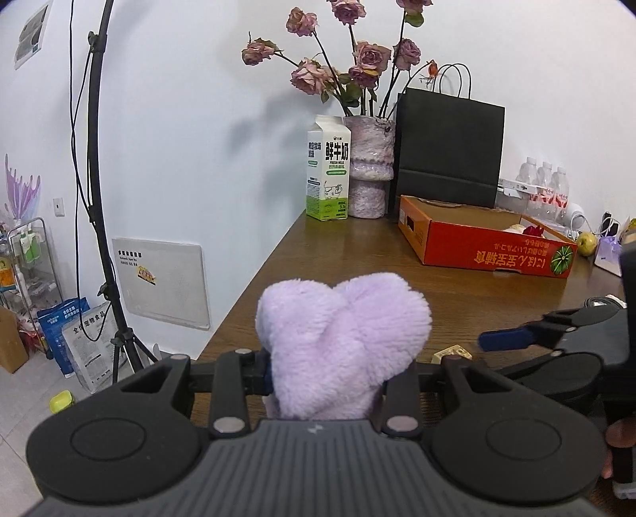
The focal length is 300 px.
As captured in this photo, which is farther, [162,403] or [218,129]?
[218,129]

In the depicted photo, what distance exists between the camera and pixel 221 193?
32.57 inches

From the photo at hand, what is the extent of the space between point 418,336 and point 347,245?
0.419 meters

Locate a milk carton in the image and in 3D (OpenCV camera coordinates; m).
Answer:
(328, 167), at (0.025, -0.204, 0.602)

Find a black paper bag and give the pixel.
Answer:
(449, 147)

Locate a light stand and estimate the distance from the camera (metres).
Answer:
[96, 205], 0.490 metres

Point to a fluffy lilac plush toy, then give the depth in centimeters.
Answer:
(342, 338), 8.1 centimeters

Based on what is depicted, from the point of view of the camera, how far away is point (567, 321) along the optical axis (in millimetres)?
163

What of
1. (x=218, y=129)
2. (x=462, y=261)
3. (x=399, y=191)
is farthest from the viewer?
(x=218, y=129)

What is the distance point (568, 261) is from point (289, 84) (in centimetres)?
77.0

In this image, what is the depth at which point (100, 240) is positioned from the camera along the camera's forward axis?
51.7 centimetres

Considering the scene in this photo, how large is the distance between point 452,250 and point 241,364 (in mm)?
402

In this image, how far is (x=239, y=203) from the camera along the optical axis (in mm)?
832

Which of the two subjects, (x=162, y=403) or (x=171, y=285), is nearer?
(x=162, y=403)

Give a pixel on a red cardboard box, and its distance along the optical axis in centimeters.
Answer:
(489, 249), 41.1 centimeters

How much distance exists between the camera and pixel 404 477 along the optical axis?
0.043m

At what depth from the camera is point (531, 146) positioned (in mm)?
639

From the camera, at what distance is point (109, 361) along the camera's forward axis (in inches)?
39.43

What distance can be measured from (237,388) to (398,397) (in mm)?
44

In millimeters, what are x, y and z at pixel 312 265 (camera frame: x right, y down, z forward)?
(-6, 1, 419)

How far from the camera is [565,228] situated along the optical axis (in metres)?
0.650

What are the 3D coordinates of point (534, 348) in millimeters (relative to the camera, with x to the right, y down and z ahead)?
(228, 88, 240)
